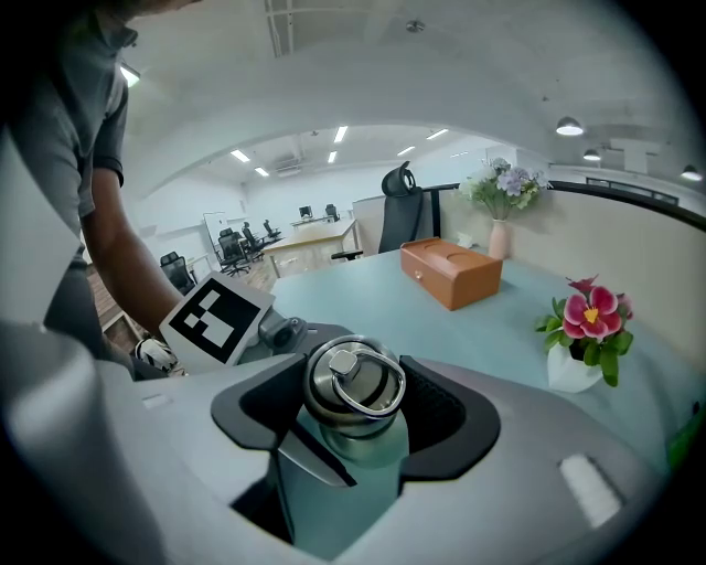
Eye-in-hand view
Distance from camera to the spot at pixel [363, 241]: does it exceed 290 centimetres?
no
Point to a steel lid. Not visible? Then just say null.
[355, 381]
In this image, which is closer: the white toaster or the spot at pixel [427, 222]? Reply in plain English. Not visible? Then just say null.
null
